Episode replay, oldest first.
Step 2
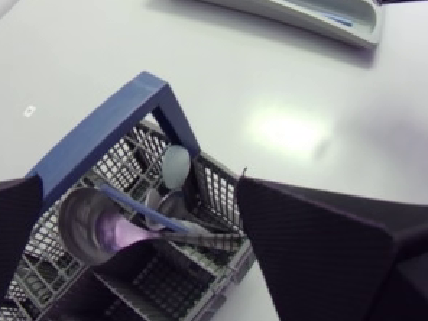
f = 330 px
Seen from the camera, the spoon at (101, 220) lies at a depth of 161mm.
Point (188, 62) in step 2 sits 423mm from the camera.
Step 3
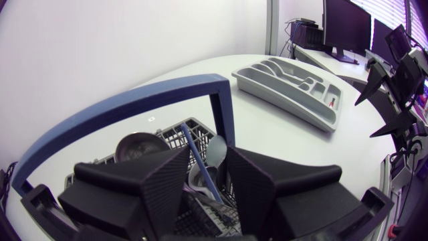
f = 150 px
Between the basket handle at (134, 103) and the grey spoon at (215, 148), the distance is 85mm.
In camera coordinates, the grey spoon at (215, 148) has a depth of 133mm.
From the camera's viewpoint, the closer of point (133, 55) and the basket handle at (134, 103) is the basket handle at (134, 103).
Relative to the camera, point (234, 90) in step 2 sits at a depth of 398mm.
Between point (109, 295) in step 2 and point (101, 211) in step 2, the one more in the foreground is point (101, 211) in step 2.
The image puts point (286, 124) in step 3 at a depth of 349mm.
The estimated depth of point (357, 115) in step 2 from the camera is 370mm.
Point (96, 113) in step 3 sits 64mm from the camera.
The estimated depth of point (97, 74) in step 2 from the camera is 428mm.
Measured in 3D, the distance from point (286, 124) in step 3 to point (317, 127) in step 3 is 94mm.
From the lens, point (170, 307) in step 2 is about 287mm away.
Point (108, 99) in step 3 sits 75mm from the camera.
